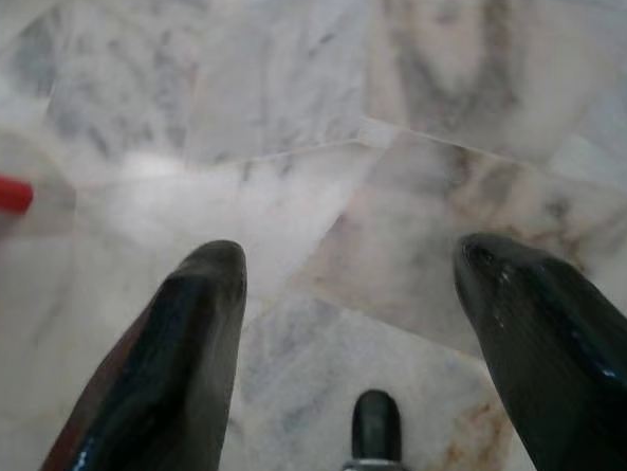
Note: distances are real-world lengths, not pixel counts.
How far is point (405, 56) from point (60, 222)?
Looks like 719 mm.

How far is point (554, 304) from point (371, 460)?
It comes to 606 mm.

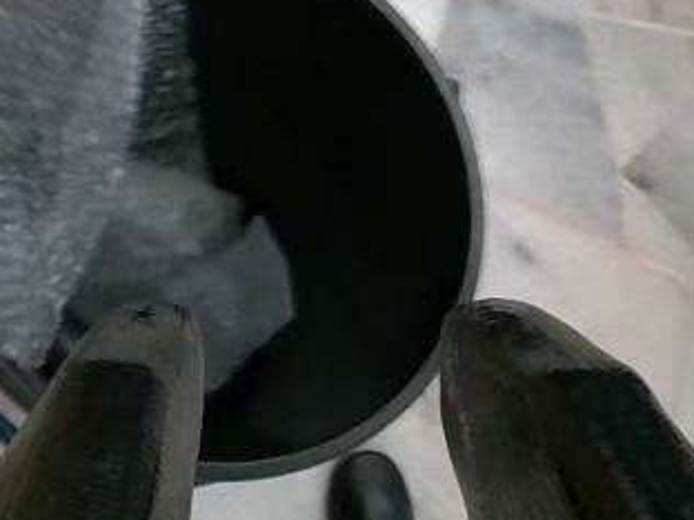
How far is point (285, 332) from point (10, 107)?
Looks like 302 mm.

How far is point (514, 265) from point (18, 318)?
It comes to 502 mm.

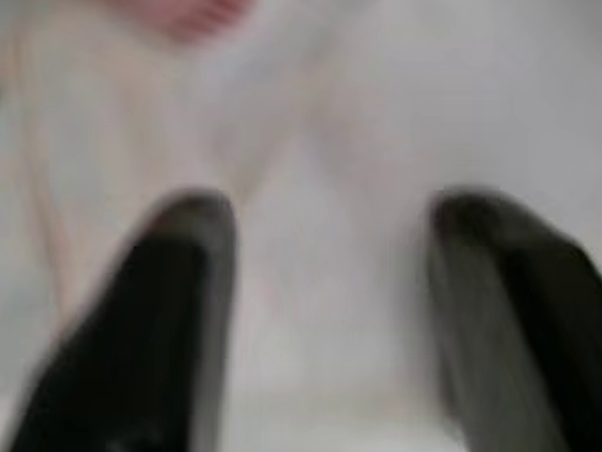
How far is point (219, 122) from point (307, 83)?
Looks like 93 mm.

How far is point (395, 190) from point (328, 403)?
It comes to 203 mm.

